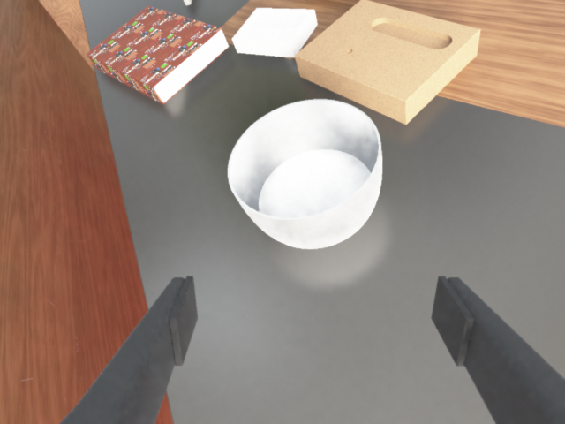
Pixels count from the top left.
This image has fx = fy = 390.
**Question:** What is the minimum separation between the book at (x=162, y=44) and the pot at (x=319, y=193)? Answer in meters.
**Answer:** ~0.244 meters.

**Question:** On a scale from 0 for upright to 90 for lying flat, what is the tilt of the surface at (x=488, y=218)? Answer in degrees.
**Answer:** ~90 degrees.

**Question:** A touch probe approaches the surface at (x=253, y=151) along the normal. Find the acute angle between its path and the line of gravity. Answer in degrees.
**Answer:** ~86 degrees.

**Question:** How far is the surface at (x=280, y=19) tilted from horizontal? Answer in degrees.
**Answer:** ~0 degrees.

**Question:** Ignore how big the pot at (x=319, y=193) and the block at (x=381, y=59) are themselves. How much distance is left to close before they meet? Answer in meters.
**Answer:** ~0.063 meters.

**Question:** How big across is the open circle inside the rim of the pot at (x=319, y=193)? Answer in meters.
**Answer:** ~0.145 meters.

